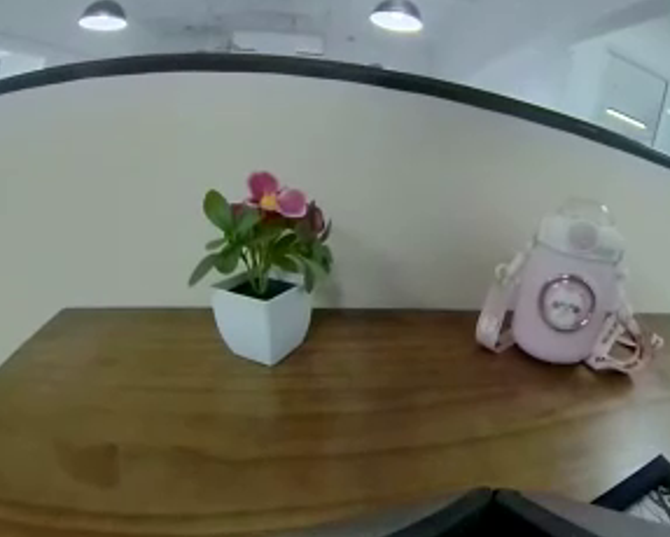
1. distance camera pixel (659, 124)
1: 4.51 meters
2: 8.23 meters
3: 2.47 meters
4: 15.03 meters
3
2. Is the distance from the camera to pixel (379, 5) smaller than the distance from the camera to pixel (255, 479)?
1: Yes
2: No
2
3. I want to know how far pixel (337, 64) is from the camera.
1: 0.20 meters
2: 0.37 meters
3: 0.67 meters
2
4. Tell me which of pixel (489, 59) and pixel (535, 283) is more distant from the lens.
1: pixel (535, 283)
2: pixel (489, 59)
2
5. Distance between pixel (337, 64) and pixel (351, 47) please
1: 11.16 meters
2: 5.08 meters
2
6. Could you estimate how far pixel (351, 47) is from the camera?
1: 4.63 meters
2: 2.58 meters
1
